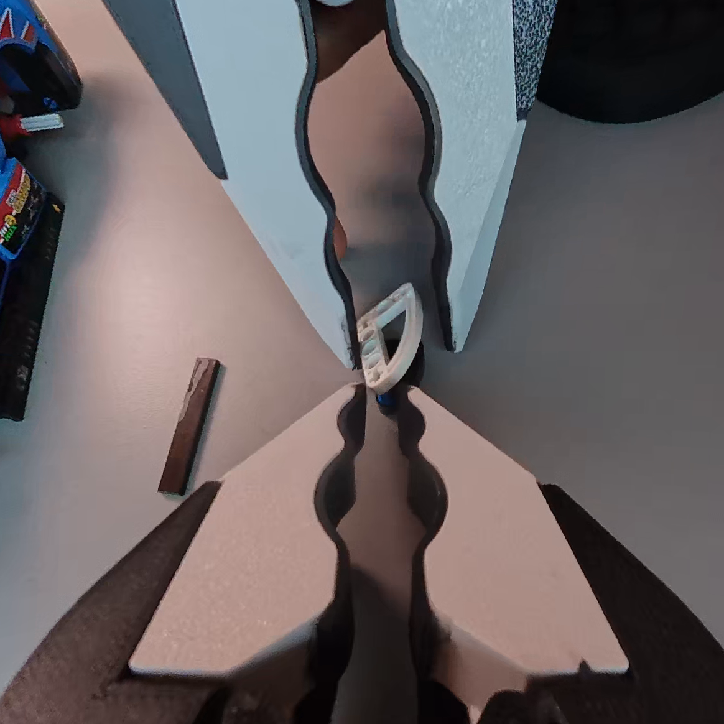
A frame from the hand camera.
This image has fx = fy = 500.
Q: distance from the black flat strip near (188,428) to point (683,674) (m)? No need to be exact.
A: 0.15 metres
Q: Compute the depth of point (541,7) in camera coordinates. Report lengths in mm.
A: 118 millimetres
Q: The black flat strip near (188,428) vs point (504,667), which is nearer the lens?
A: point (504,667)
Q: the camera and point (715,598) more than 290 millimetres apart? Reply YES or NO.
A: NO
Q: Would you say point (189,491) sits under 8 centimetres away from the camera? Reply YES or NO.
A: NO
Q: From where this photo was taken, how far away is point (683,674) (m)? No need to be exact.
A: 0.06 metres
